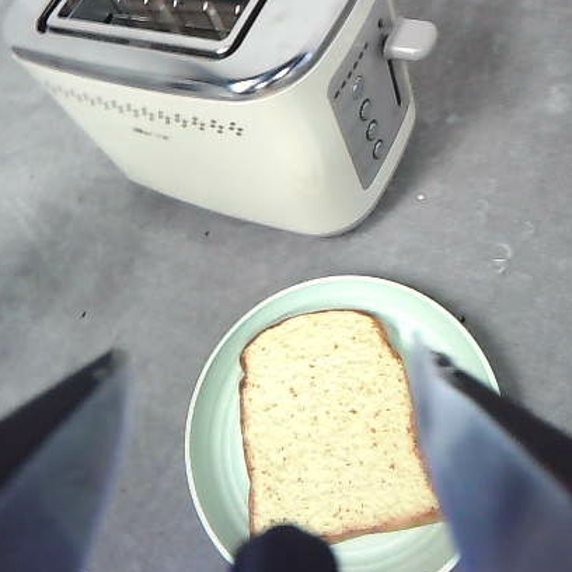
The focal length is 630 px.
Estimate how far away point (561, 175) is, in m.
0.451
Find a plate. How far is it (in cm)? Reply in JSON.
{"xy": [421, 551], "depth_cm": 35.4}
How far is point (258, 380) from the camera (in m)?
0.430
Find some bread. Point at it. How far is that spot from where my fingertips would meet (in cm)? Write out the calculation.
Where the fingertips would meet: pixel (273, 362), depth ≈ 13.4 cm
Bread: pixel (337, 470), depth ≈ 37.7 cm
Ahead = object depth - fingertip depth = 37.7 - 13.4 = 24.3 cm
Right of the fingertips ≈ 3.7 cm
Down from the fingertips ≈ 11.1 cm
Distance = √(ahead² + right² + down²) = √(24.3² + 3.7² + 11.1²) = 27.0 cm
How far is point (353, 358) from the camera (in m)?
0.410
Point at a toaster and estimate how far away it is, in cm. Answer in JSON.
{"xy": [250, 96], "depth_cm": 34.4}
